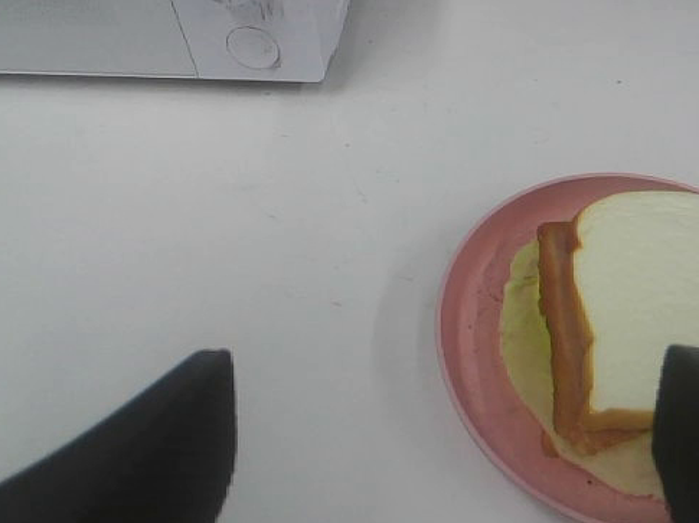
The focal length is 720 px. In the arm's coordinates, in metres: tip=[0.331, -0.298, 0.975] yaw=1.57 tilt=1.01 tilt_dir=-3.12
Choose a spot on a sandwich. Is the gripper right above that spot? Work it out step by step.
Sandwich: pixel (662, 313)
Spot straight below the gripper: below the image
Error right in the image ~ 0.107 m
Error up in the image ~ 0.125 m
Image right, in the arm's axes = (cos(yaw), sin(yaw)) = (cos(1.57), sin(1.57)) = (0.001, 1.000)
Image up, in the arm's axes = (-sin(yaw), cos(yaw)) = (-1.000, 0.001)
Move = error right * image right + error up * image up = 0.107 * (0.001, 1.000) + 0.125 * (-1.000, 0.001) = (-0.125, 0.107) m
Goal = tip + move = (0.331, -0.298) + (-0.125, 0.107) = (0.206, -0.191) m
Distance to move = sqrt((-0.125)**2 + 0.107**2) = 0.165 m
Lined up (within 0.02 m)? 0.165 >= 0.02, so no
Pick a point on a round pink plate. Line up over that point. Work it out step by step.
Round pink plate: pixel (467, 329)
Spot straight below the gripper: below the image
Error right in the image ~ 0.013 m
Error up in the image ~ 0.141 m
Image right, in the arm's axes = (cos(yaw), sin(yaw)) = (cos(1.57), sin(1.57)) = (0.001, 1.000)
Image up, in the arm's axes = (-sin(yaw), cos(yaw)) = (-1.000, 0.001)
Move = error right * image right + error up * image up = 0.013 * (0.001, 1.000) + 0.141 * (-1.000, 0.001) = (-0.141, 0.013) m
Goal = tip + move = (0.331, -0.298) + (-0.141, 0.013) = (0.190, -0.285) m
Distance to move = sqrt((-0.141)**2 + 0.013**2) = 0.142 m
Lined up to begin with (within 0.02 m)? 0.142 >= 0.02, so no
